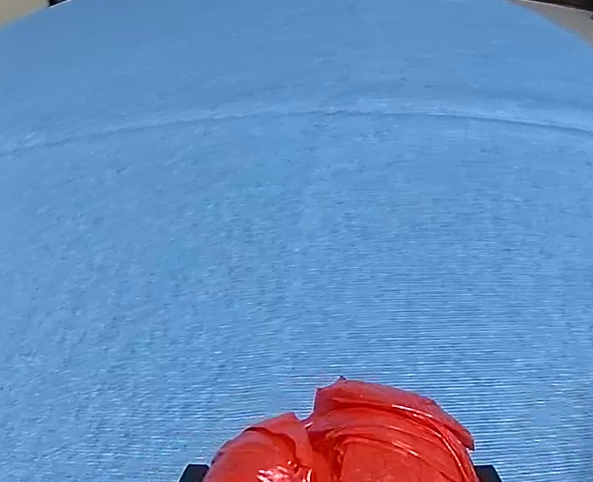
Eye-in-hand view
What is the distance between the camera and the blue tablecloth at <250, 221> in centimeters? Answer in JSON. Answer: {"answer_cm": 25.0}
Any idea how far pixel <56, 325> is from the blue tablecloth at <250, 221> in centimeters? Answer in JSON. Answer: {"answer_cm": 9.9}
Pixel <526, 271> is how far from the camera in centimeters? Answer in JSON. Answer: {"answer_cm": 21.4}
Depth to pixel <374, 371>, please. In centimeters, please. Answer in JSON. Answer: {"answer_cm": 18.5}
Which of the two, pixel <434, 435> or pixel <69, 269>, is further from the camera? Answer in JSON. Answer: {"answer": "pixel <69, 269>"}
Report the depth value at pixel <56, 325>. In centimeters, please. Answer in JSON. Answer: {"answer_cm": 21.7}
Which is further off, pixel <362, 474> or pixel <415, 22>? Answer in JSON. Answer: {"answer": "pixel <415, 22>"}
